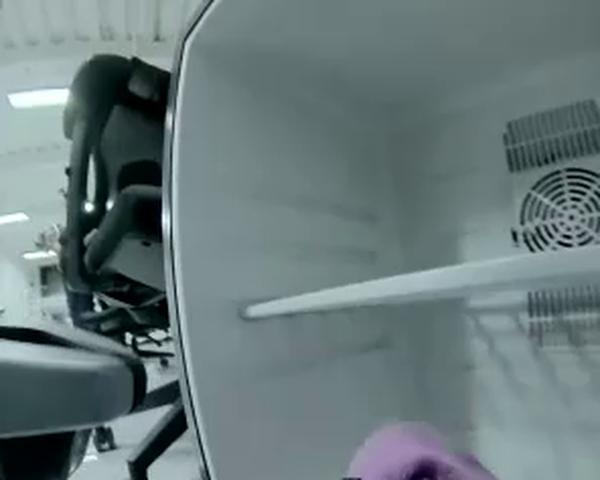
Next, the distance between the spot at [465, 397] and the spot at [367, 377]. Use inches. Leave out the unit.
3.9

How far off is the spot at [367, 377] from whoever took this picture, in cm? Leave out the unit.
25.1

